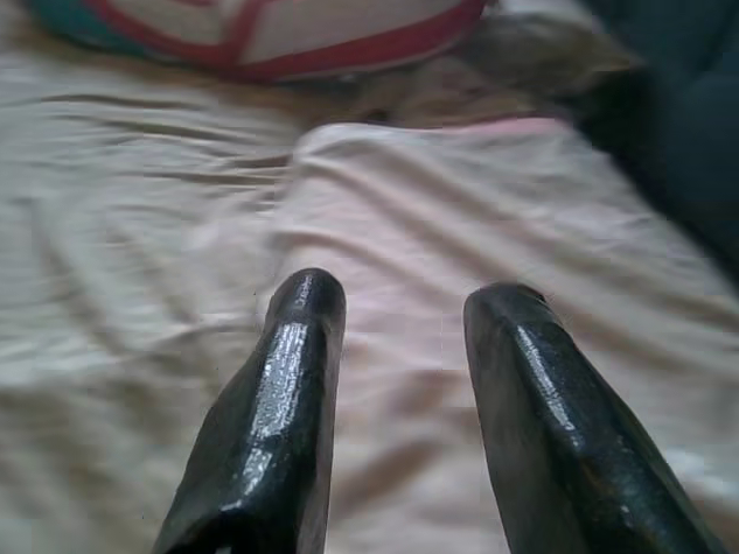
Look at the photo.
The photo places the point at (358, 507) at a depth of 21.5 centimetres.
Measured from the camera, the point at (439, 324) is 30.9 centimetres away.
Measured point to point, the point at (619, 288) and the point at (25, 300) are 49.8 centimetres apart.
